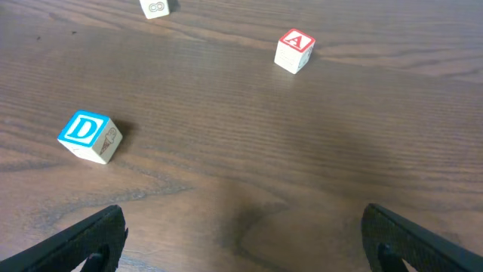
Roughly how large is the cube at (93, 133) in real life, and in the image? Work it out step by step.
Real span ~ 4.2 cm
Endpoints: (77, 156), (106, 116)
Span in the image = sqrt((106 - 77)**2 + (156 - 116)**2) = 49 px
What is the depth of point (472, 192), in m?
0.213
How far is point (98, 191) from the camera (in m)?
0.198
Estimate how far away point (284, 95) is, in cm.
25.9
